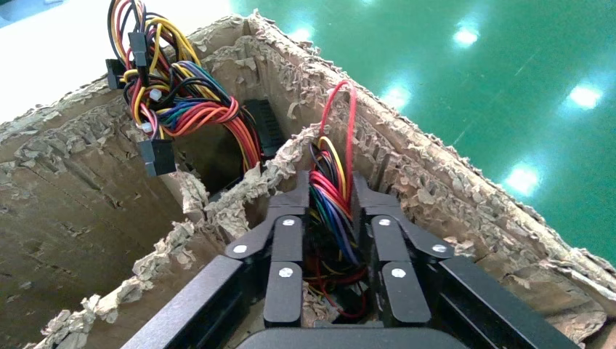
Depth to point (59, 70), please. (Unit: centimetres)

58.3 cm.

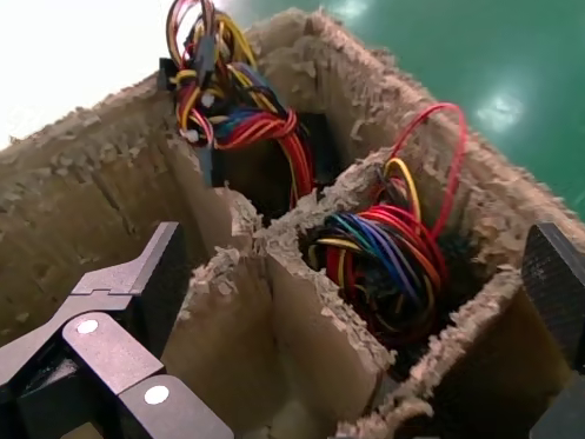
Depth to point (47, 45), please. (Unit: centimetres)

73.9 cm.

